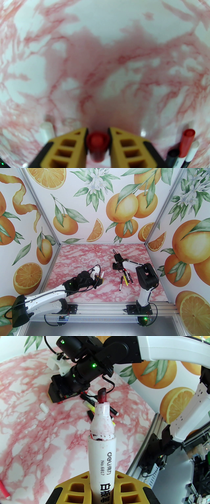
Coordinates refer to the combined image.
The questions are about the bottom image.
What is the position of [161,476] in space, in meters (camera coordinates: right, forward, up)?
(0.258, 0.375, -0.239)

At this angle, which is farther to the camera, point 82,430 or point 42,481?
point 82,430

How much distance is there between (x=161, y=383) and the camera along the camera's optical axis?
53.5 centimetres

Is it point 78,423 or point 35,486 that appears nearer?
point 35,486

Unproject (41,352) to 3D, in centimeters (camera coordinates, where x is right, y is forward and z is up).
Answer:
(-31.9, 42.9, 36.1)

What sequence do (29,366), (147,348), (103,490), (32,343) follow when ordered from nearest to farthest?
1. (103,490)
2. (147,348)
3. (29,366)
4. (32,343)

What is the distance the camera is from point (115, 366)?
64.6 centimetres

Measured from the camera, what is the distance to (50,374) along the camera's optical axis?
37.7 cm

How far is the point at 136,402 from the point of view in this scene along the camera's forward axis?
0.548 m

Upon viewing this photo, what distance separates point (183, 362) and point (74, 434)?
622 millimetres

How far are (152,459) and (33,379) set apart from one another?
547 mm

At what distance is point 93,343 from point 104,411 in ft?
0.598

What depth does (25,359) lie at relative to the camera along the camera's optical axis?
35.4 centimetres

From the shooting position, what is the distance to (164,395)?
559mm

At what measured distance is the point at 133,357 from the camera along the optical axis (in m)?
0.159

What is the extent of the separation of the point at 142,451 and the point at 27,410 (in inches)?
16.67

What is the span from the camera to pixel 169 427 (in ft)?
1.031
